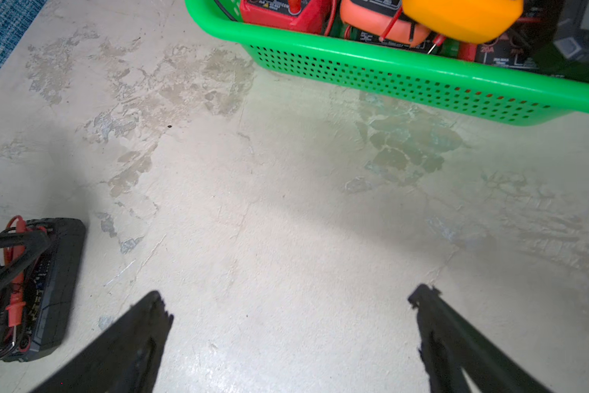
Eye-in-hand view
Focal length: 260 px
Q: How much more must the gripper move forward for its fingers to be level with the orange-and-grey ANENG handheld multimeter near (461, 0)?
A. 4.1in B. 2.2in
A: A
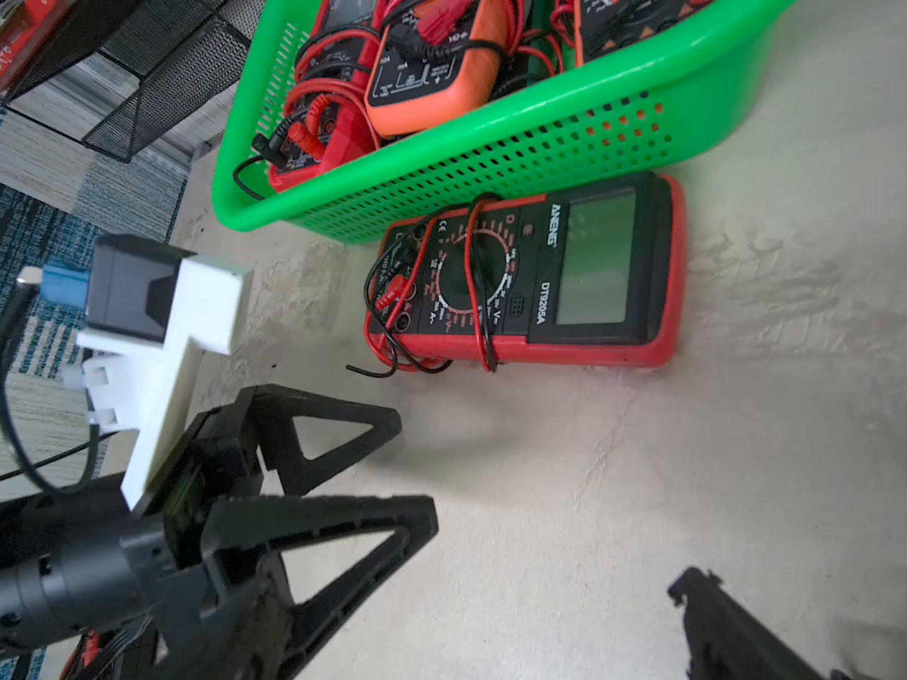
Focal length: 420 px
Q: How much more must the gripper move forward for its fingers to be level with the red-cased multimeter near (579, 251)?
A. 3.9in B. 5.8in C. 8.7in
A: B
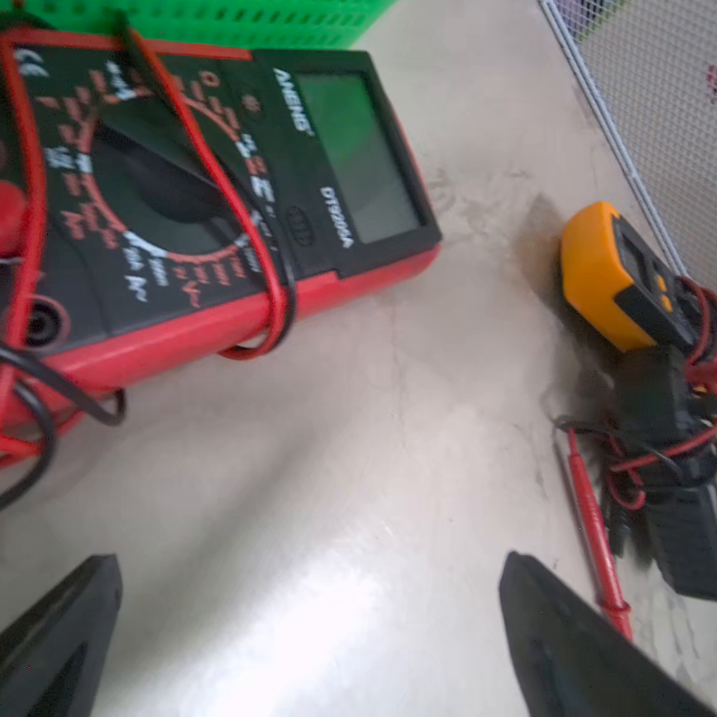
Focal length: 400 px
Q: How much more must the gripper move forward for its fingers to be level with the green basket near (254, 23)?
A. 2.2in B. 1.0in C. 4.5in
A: C
